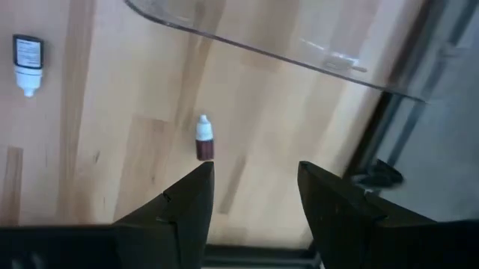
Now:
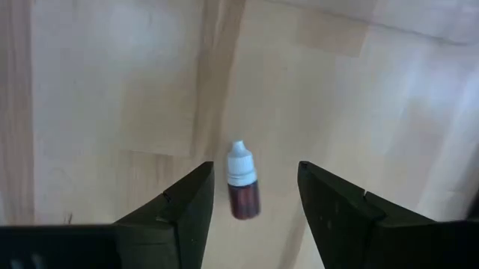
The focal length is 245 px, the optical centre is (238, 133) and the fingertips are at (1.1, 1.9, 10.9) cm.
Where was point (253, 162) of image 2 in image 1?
[211, 127]
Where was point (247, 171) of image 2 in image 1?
[207, 132]
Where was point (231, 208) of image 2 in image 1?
[197, 154]
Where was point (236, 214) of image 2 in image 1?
[199, 158]
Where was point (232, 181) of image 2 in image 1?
[198, 138]
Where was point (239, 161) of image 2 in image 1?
[203, 126]
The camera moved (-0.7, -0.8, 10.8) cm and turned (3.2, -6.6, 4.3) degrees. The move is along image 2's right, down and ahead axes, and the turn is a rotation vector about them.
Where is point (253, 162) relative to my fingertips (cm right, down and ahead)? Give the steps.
In image 1: (211, 127)
Lens distortion: small, but the point shifts too little to triangulate reliably
Estimated depth ≈ 15.7 cm
Right of the camera = (x - centre x) × depth / focal length = (253 - 238) × 15.7 / 245 = 1.0 cm
Down from the camera = (y - centre y) × depth / focal length = (162 - 133) × 15.7 / 245 = 1.9 cm
From the fingertips = (right, down, depth) - fingertips = (1.0, 1.9, 15.7) - (1.1, 1.9, 10.9) = (-0.1, 0.0, 4.8) cm
Between the fingers? no
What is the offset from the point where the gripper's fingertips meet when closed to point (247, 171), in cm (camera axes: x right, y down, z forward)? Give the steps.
In image 1: (207, 132)
Lens distortion: small
Without the rotation = (207, 132) rotated by (-3.2, 6.6, -4.3) degrees = (236, 147)
Disparity in y = 147 - 171 = -24 px
Pixels from centre = 147 - 133 = 14 px
Depth = (focal length × move down - pixels from centre × move ahead) / disparity = (245 × (-0.8) - 14 × 10.8) / (-24) = (-196 - 151.2) / (-24) = -347.2 / (-24) = 14.5 cm
Right of the camera = (x - centre x) × depth / focal length = (247 - 238) × 14.5 / 245 = 0.5 cm
Down from the camera = (y - centre y) × depth / focal length = (171 - 133) × 14.5 / 245 = 2.2 cm
From the fingertips = (right, down, depth) - fingertips = (0.5, 2.2, 14.5) - (1.1, 1.9, 10.9) = (-0.6, 0.3, 3.6) cm
Between the fingers? no
